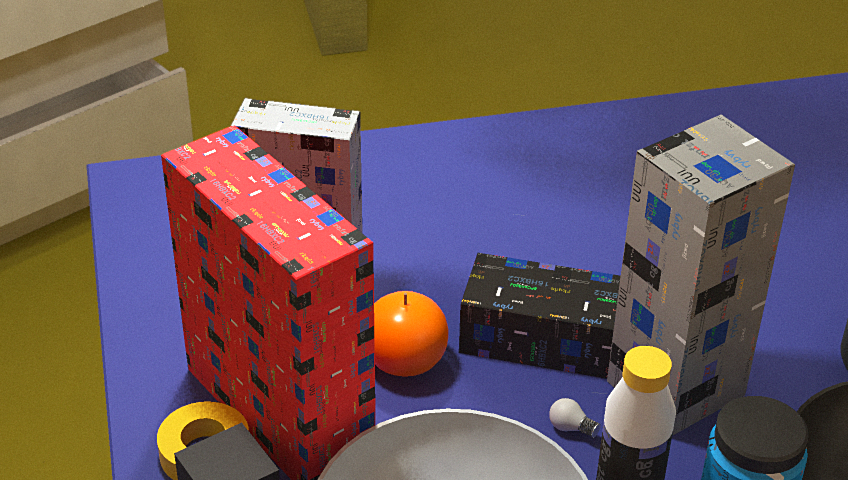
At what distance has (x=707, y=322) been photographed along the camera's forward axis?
3.300 ft

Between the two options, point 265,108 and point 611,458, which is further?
point 265,108

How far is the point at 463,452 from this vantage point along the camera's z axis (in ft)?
3.336

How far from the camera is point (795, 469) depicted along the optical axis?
91.9 centimetres

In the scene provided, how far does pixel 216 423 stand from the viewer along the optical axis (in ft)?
3.441

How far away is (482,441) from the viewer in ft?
3.329

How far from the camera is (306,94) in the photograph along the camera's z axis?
108.91 inches

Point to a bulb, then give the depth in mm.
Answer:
[572,418], 1053 mm

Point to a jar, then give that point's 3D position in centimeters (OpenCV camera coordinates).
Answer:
(756, 442), at (20.9, 12.7, 91.2)

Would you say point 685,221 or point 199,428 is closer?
point 685,221

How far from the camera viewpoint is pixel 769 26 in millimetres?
2982

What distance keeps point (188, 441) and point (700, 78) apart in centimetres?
196.5

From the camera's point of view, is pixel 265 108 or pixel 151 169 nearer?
pixel 265 108

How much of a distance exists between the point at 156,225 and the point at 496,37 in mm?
1773

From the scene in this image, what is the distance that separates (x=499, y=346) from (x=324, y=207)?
0.237 meters

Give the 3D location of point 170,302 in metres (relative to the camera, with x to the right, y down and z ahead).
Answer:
(-0.205, 0.051, 1.173)

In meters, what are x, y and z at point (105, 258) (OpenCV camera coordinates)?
(-0.267, 0.015, 1.214)

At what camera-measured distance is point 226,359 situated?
1.037 meters

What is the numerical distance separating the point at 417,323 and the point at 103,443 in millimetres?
1117
